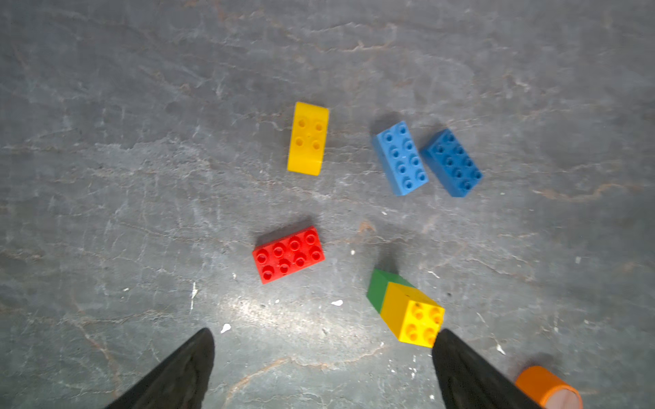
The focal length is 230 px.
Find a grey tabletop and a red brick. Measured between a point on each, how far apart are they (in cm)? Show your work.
Grey tabletop: pixel (268, 312), depth ≈ 23.7 cm
Red brick: pixel (288, 254), depth ≈ 21.7 cm
Gap in the image plane ≈ 6.4 cm
Depth gap = 23.7 − 21.7 = 2.0 cm
Straight-line distance = √(gap in the image plane² + depth gap²) = √(6.4² + 2.0²) = 6.7 cm
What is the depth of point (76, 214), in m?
0.204
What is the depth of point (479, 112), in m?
0.261
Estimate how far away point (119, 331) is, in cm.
21.5
